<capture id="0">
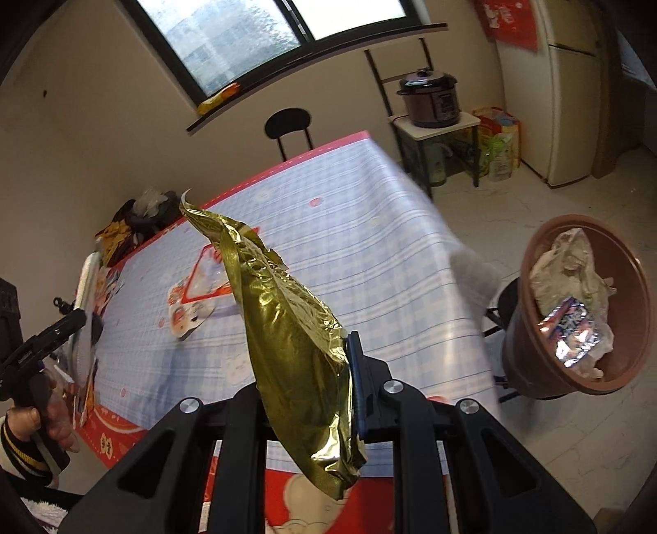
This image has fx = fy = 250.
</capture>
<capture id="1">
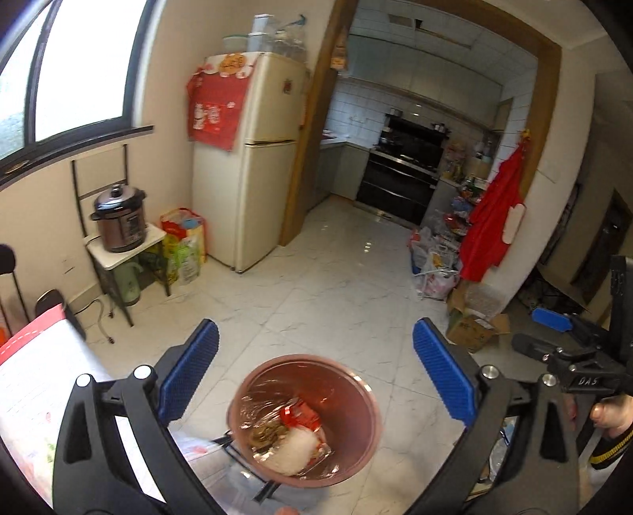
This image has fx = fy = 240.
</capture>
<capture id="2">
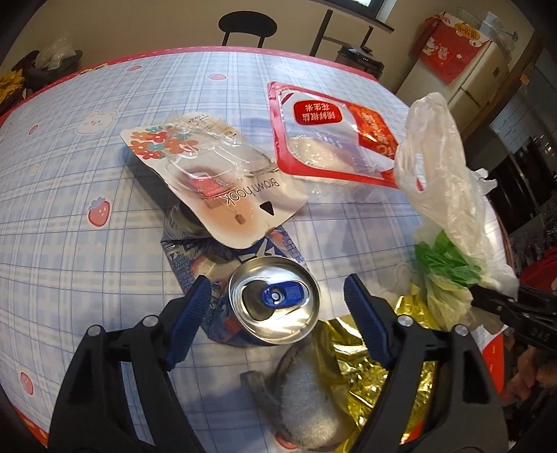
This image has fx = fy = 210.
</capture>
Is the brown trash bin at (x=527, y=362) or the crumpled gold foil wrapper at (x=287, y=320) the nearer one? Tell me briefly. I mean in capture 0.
That's the crumpled gold foil wrapper.
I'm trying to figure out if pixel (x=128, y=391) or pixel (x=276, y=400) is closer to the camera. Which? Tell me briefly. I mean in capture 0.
The closer one is pixel (x=276, y=400).
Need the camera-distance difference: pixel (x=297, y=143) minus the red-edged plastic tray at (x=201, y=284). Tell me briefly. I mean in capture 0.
Roughly 93.3 centimeters farther from the camera.
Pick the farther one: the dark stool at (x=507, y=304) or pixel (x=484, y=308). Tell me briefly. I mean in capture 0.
The farther one is the dark stool at (x=507, y=304).
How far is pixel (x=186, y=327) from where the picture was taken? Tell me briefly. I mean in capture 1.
About 114.6 centimeters from the camera.
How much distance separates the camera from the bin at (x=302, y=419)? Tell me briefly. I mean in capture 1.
About 45.8 centimeters.
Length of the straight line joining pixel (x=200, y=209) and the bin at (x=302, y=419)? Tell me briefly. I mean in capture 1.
About 144.8 centimeters, straight-line.
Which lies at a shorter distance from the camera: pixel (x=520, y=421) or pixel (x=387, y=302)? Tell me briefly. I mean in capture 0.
Pixel (x=387, y=302) is the nearer one.
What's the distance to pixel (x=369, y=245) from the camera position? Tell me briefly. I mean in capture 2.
Around 17.5 centimeters.
